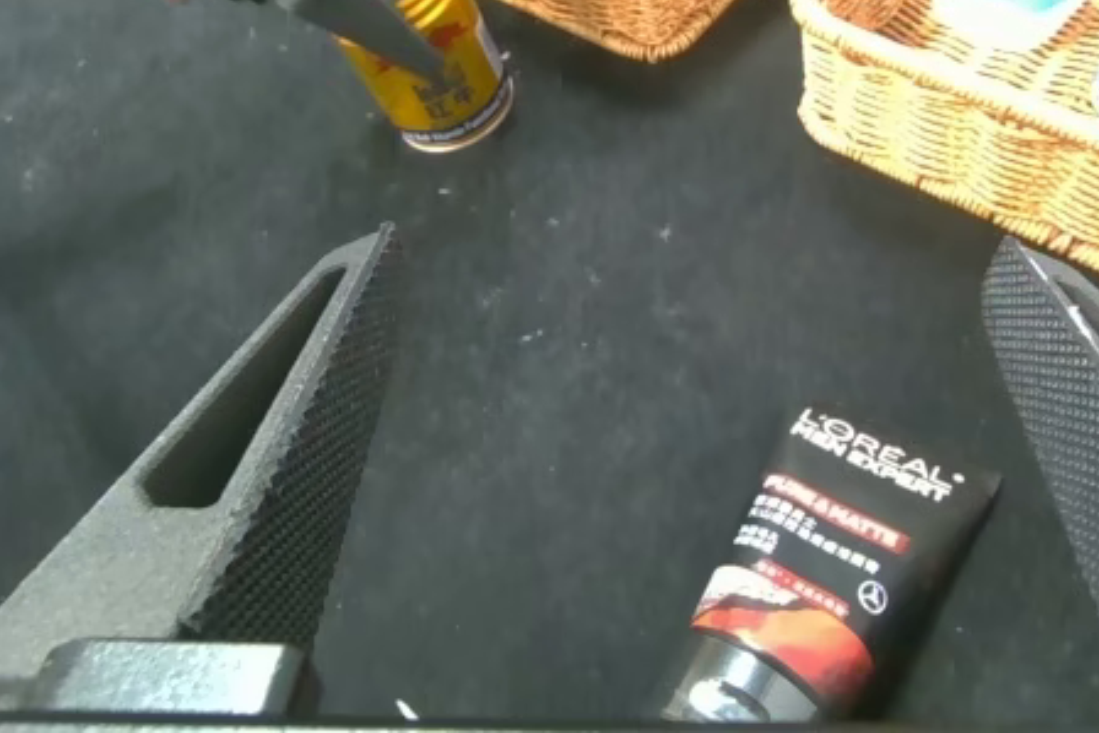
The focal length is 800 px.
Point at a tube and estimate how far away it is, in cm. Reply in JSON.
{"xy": [854, 533], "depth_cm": 24.8}
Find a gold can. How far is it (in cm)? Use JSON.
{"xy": [447, 111], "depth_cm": 38.8}
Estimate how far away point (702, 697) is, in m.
0.22
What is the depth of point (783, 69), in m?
0.39
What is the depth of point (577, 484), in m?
0.30
